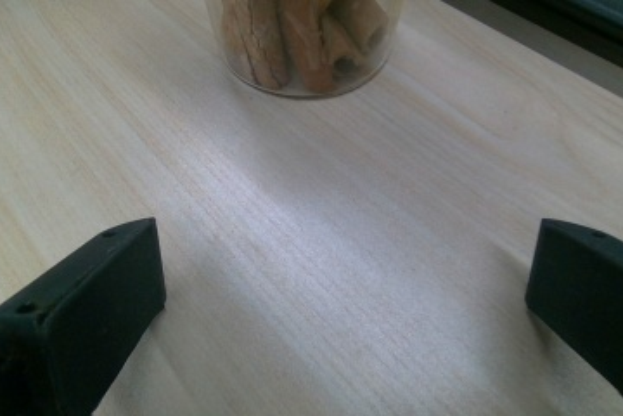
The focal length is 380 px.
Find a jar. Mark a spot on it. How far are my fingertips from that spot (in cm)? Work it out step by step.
Where the fingertips would meet: at (340, 229), depth ≈ 11.2 cm
Jar: at (305, 47), depth ≈ 11.1 cm
Forward = object depth - fingertip depth = 11.1 - 11.2 = -0.1 cm
Right of the fingertips ≈ -1.0 cm
Down from the fingertips ≈ -5.4 cm
Total distance = sqrt(forward^2 + right^2 + down^2) = sqrt((-0.1)^2 + (-1.0)^2 + (-5.4)^2) = 5.5 cm
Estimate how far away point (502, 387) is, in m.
0.087
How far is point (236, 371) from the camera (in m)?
0.089
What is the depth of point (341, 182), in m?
0.112
